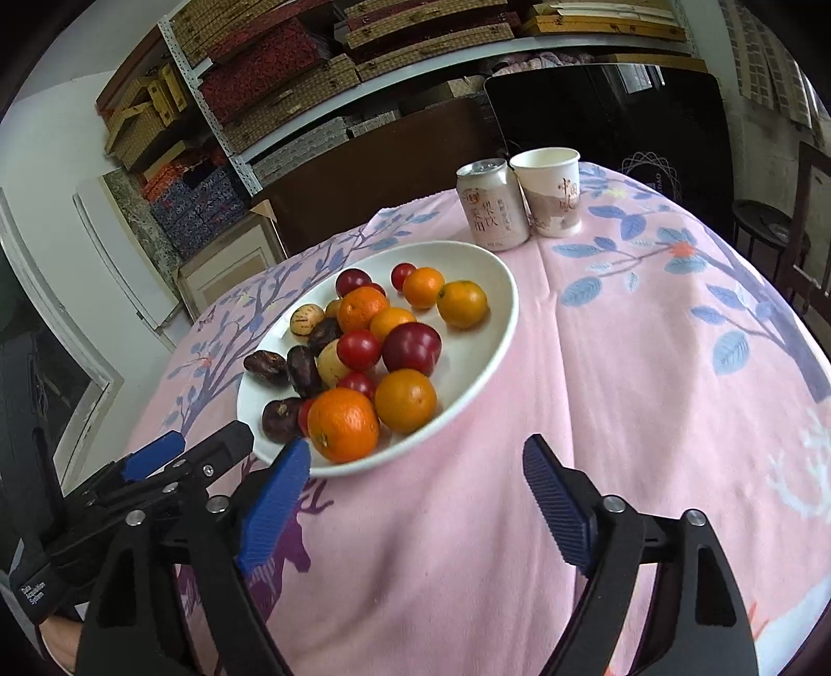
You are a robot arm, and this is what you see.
Scanning the picture left to right like English text, which would you reach first, the paper cup or the red tomato at x=359, y=348?
A: the paper cup
B: the red tomato
B
If the red tomato at x=359, y=348 were slid straight toward the paper cup, would it move left or right across the image?
A: left
B: right
B
Taking the top-left corner as the origin, which would have the minimum y pixel coordinate, the paper cup or the red tomato at x=359, y=348?
A: the red tomato
B: the paper cup
B
Turn the image a quarter turn counterclockwise. Which of the red tomato at x=359, y=348 or the paper cup would then be further right?
A: the paper cup
B: the red tomato
B
